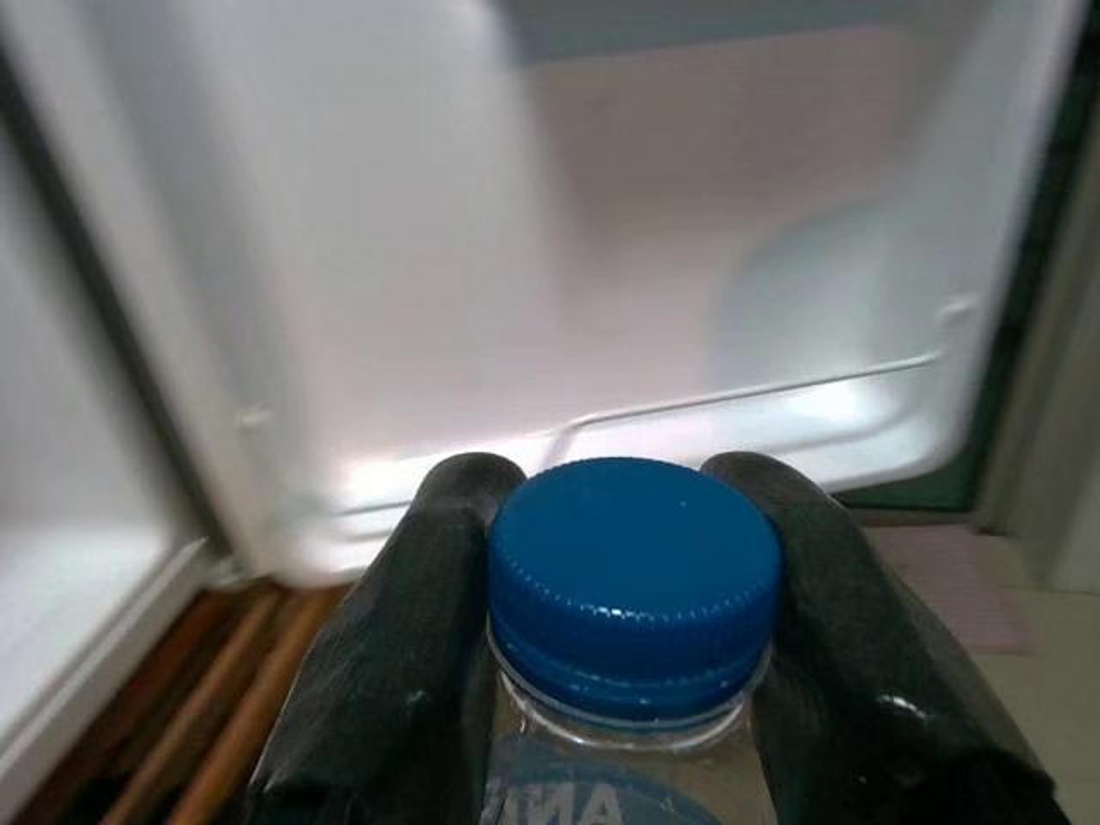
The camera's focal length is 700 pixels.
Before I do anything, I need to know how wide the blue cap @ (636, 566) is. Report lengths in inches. Best guess: 1.1 in.
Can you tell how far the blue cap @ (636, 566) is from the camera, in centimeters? Its depth is about 6.5 cm.
